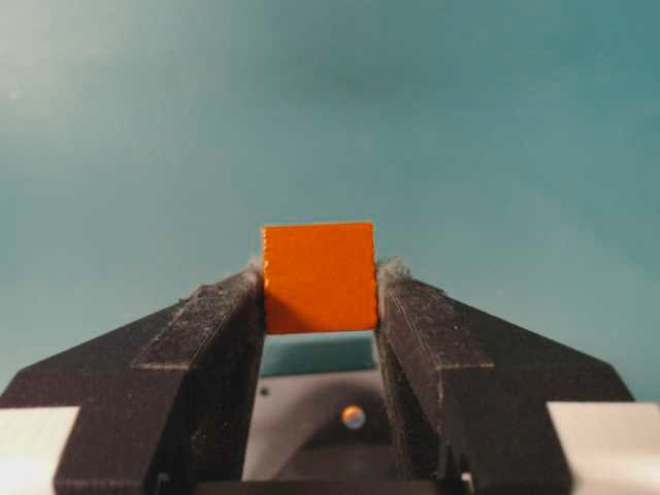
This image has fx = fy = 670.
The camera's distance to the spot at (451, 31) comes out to 14.4 inches.
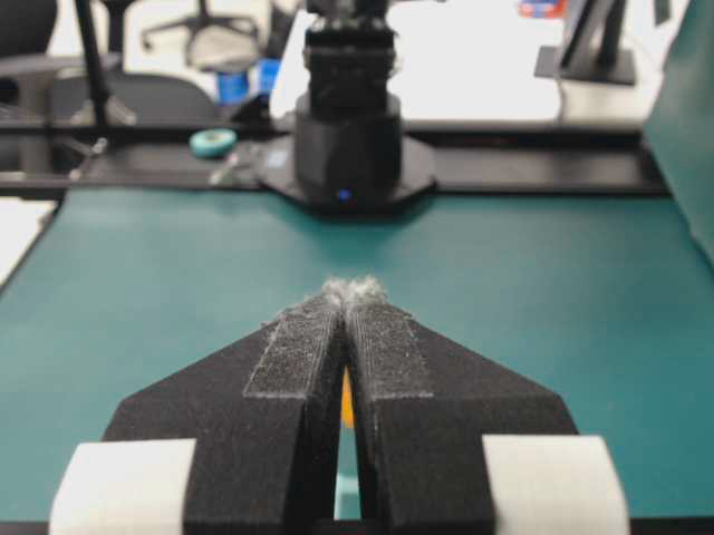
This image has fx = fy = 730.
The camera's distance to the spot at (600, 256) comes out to 29.0 inches.
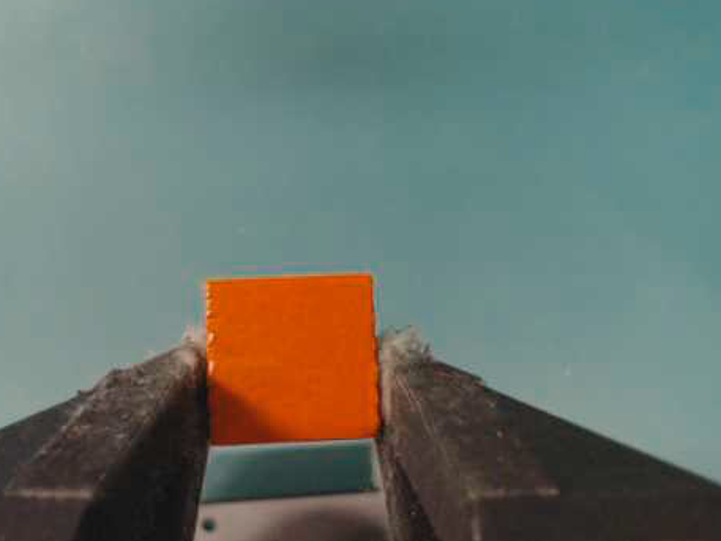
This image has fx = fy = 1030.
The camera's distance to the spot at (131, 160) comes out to 14.5 inches.
